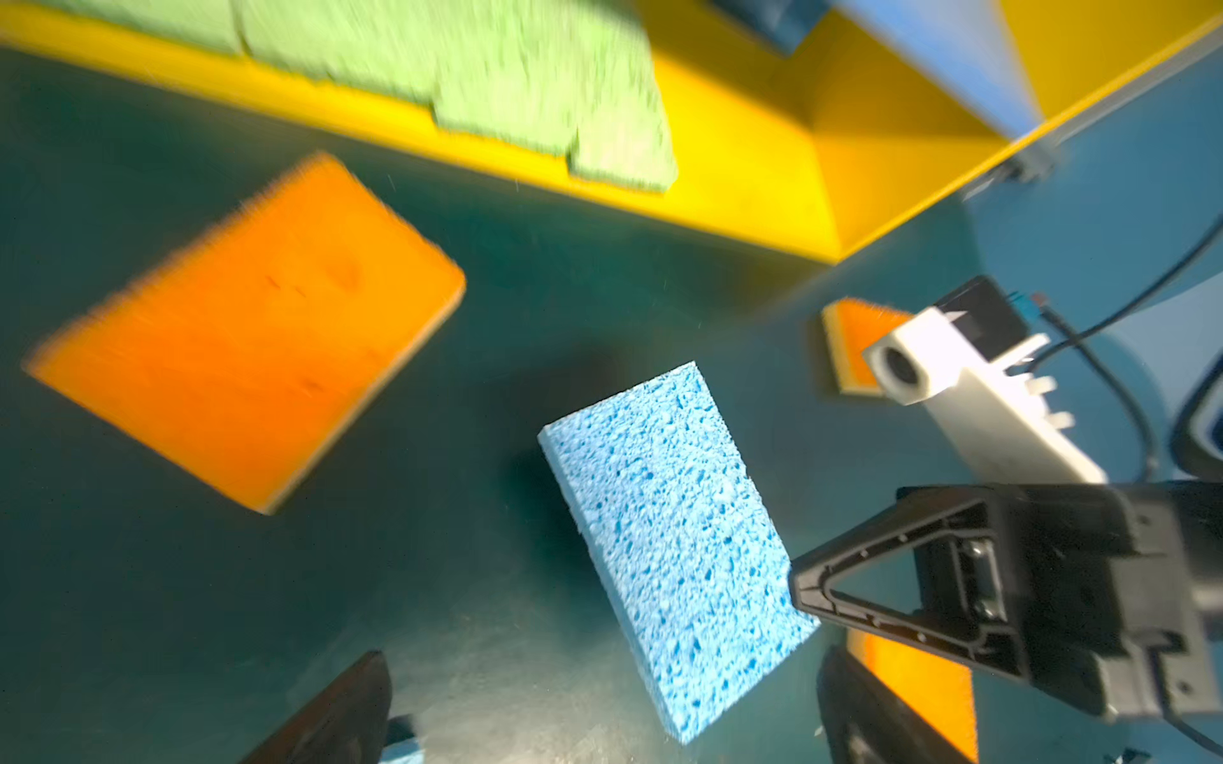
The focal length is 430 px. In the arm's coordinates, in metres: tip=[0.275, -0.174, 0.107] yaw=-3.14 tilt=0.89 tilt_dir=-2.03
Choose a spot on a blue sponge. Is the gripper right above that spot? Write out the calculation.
Blue sponge: pixel (690, 558)
Where the gripper would land: (483, 614)
Gap right in the picture ≈ 0.064 m
Gap up in the picture ≈ 0.020 m
Picture right, in the arm's axes = (cos(yaw), sin(yaw)) = (cos(-3.14), sin(-3.14)) = (-1.000, -0.002)
Picture up, in the arm's axes = (-sin(yaw), cos(yaw)) = (0.002, -1.000)
Move = gap right * picture right + gap up * picture up = 0.064 * (-1.000, -0.002) + 0.020 * (0.002, -1.000) = (-0.064, -0.020) m
Goal = tip + move = (0.275, -0.174) + (-0.064, -0.020) = (0.211, -0.194) m
Length of the move = sqrt((-0.064)^2 + (-0.020)^2) = 0.067 m
Lined up (within 0.02 m)? 0.067 >= 0.02, so no
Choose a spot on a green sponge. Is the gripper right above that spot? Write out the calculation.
Green sponge: pixel (532, 72)
Where the gripper would land: (483, 614)
Gap right in the picture ≈ -0.005 m, after correcting for the viewing angle (in raw pixels, the point is right of the landing spot)
Gap up in the picture ≈ 0.236 m
Picture right, in the arm's axes = (cos(yaw), sin(yaw)) = (cos(-3.14), sin(-3.14)) = (-1.000, -0.002)
Picture up, in the arm's axes = (-sin(yaw), cos(yaw)) = (0.002, -1.000)
Move = gap right * picture right + gap up * picture up = -0.005 * (-1.000, -0.002) + 0.236 * (0.002, -1.000) = (0.005, -0.236) m
Goal = tip + move = (0.275, -0.174) + (0.005, -0.236) = (0.280, -0.410) m
Length of the move = sqrt(0.005^2 + (-0.236)^2) = 0.236 m
Lined up (within 0.02 m)? 0.236 >= 0.02, so no
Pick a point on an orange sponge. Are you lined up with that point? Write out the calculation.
Orange sponge: pixel (244, 351)
Where the gripper would land: (483, 614)
Gap right in the picture ≈ -0.091 m
Gap up in the picture ≈ 0.082 m
Picture right, in the arm's axes = (cos(yaw), sin(yaw)) = (cos(-3.14), sin(-3.14)) = (-1.000, -0.002)
Picture up, in the arm's axes = (-sin(yaw), cos(yaw)) = (0.002, -1.000)
Move = gap right * picture right + gap up * picture up = -0.091 * (-1.000, -0.002) + 0.082 * (0.002, -1.000) = (0.091, -0.082) m
Goal = tip + move = (0.275, -0.174) + (0.091, -0.082) = (0.366, -0.256) m
Length of the move = sqrt(0.091^2 + (-0.082)^2) = 0.122 m
Lined up (within 0.02 m)? 0.122 >= 0.02, so no
